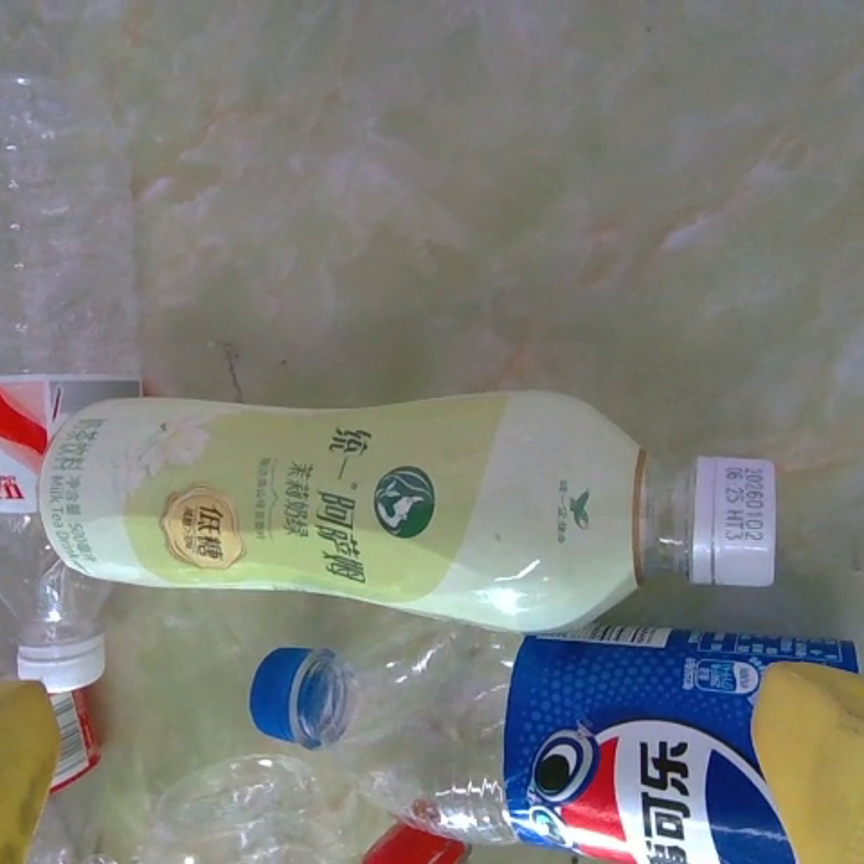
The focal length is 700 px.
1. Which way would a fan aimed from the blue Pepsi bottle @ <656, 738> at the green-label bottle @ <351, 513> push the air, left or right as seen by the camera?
left
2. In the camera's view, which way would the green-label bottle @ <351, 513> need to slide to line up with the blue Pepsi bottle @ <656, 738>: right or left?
right
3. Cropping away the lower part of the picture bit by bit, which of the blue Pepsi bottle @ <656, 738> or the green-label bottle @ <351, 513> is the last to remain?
the green-label bottle
